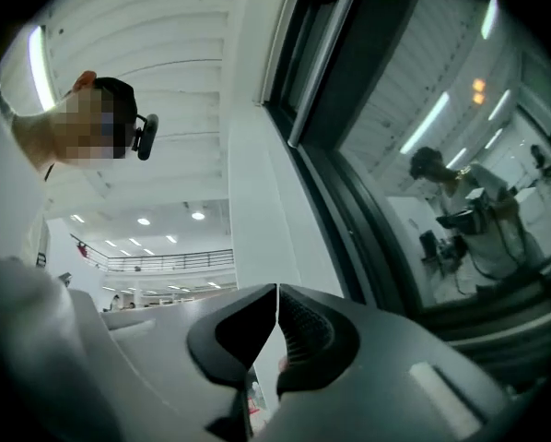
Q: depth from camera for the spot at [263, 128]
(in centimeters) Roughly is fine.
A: 64 centimeters.
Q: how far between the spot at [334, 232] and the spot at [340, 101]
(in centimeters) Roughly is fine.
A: 38 centimeters.
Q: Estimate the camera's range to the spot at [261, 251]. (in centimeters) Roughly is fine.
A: 34 centimeters.
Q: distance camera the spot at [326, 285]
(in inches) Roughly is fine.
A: 13 inches.
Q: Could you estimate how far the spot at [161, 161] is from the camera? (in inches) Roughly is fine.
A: 49 inches.
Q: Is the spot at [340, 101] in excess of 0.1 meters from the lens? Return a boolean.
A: True
